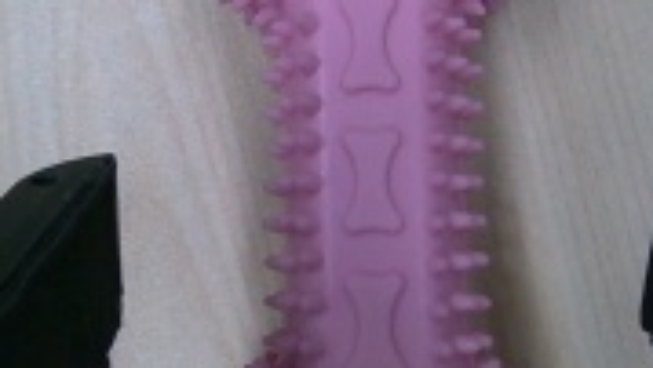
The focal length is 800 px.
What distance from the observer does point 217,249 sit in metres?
0.14

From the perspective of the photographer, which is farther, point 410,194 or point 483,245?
point 483,245

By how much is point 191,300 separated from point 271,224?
1.27 inches

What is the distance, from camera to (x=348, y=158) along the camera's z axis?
11.6 cm

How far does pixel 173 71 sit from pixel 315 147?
0.149ft

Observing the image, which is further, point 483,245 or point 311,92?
point 483,245

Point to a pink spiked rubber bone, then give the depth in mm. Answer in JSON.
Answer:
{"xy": [373, 238], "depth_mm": 114}

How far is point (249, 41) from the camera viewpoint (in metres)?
0.15

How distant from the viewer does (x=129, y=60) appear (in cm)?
14.9

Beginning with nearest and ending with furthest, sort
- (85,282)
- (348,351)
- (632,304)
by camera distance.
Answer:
(85,282) → (348,351) → (632,304)

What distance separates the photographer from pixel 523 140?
142 millimetres

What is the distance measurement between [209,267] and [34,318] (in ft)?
0.23

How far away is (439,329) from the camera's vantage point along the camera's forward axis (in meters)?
0.11

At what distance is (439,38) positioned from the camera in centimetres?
11.9

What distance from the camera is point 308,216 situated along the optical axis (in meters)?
0.12

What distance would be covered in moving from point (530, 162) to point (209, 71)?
61 millimetres

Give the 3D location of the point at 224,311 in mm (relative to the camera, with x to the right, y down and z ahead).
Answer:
(-18, 23, 144)

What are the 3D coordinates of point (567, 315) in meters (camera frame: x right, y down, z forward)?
(0.042, 0.023, 0.140)
